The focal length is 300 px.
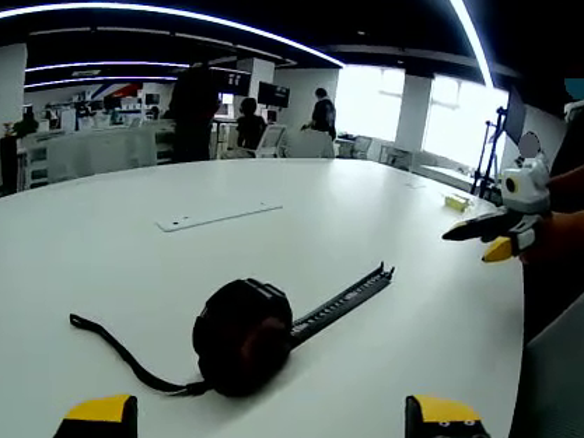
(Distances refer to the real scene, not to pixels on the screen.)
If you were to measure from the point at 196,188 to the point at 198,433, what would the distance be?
2.278 ft

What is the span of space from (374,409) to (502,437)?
14.4 cm

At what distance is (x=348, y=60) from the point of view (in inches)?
244.37

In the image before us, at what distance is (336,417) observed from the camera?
0.654 ft

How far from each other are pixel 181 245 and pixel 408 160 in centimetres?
578.8

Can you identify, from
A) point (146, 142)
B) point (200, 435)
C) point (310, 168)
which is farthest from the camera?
point (310, 168)

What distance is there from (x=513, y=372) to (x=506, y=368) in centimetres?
1.2

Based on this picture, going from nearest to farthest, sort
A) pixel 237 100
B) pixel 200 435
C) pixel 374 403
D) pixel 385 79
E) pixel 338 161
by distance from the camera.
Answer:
pixel 200 435
pixel 374 403
pixel 338 161
pixel 237 100
pixel 385 79

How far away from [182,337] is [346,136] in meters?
6.531

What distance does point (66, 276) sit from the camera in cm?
31.8

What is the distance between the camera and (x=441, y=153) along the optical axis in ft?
17.097

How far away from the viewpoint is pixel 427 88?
522.1 centimetres

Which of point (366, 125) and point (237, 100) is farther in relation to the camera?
point (366, 125)

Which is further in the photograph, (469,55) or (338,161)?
(469,55)

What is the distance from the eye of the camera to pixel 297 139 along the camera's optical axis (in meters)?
1.772

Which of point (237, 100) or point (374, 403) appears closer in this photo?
point (374, 403)

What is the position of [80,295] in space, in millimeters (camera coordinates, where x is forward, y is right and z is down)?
(289, -262, 84)

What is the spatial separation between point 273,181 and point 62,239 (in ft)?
2.231

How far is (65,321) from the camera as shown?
0.794 ft

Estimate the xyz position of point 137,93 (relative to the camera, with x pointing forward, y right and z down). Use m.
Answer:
(5.639, -3.396, -3.002)

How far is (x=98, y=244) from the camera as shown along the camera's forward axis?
41.9 cm

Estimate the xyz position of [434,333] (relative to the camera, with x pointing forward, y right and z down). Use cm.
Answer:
(32.1, 18.2, 13.8)

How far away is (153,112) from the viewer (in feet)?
19.046
